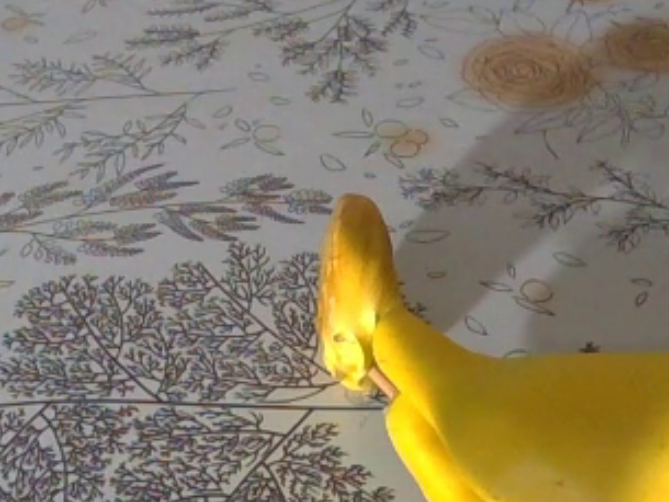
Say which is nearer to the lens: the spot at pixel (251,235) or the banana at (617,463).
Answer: The banana at (617,463)
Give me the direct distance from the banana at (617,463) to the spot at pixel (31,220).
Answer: 0.172 metres
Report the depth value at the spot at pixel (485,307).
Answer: 0.217 metres
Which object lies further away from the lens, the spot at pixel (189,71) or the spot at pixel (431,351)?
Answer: The spot at pixel (189,71)
